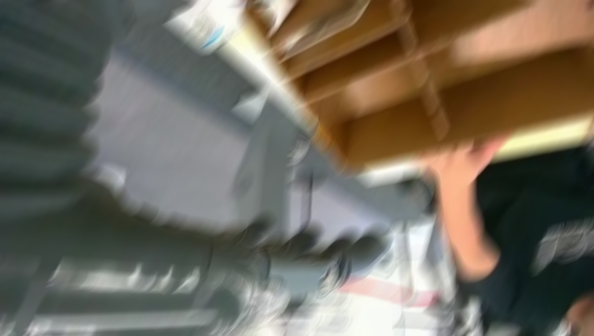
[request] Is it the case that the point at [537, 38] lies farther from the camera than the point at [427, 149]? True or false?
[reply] false
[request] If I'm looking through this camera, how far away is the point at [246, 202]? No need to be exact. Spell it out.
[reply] one thousand three hundred forty-seven millimetres
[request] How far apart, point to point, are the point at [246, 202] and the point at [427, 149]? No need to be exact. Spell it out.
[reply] one thousand one hundred fifty-three millimetres
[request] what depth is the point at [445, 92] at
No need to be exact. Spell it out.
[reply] two hundred sixty-eight millimetres
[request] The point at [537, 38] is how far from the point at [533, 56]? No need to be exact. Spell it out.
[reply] thirty-eight millimetres
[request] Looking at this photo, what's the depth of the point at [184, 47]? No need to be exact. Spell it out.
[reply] one thousand three hundred thirty-seven millimetres
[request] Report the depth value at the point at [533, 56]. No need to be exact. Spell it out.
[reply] two hundred thirty-seven millimetres
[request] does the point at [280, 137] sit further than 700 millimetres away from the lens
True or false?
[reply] true
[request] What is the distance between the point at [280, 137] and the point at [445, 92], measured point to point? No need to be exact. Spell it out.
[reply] one thousand two hundred eighty-five millimetres
